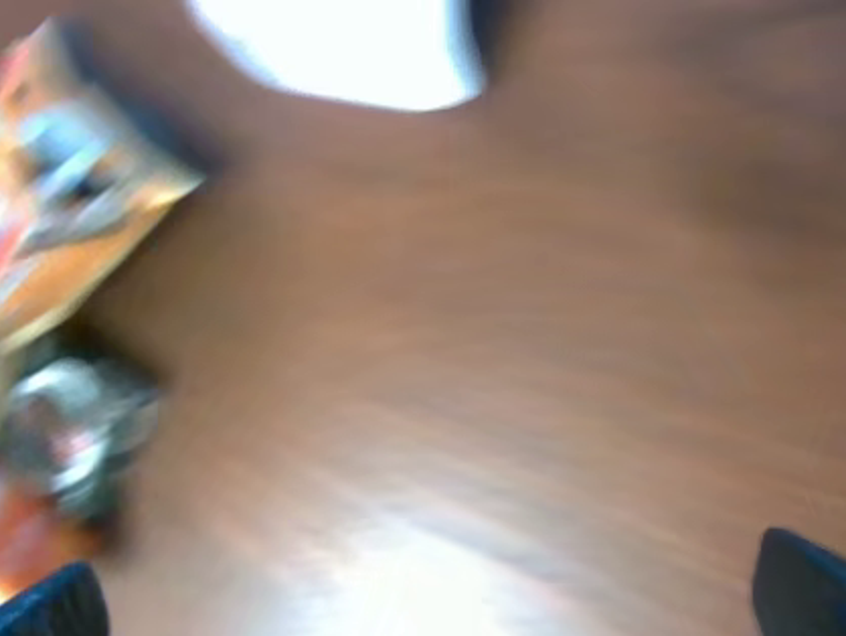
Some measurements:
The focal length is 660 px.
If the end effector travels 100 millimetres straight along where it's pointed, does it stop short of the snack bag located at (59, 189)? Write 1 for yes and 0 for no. 1
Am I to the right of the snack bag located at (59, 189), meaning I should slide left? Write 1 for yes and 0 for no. 1
